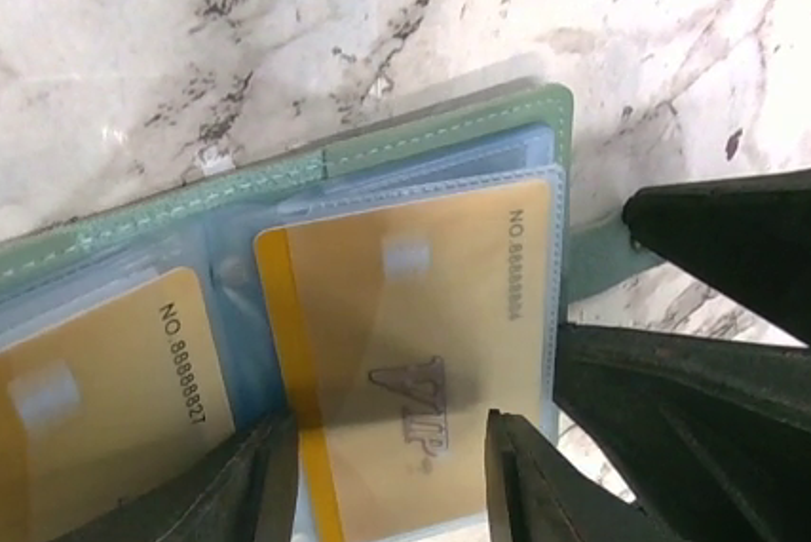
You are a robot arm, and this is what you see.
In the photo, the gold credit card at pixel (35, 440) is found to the left of the gripper.
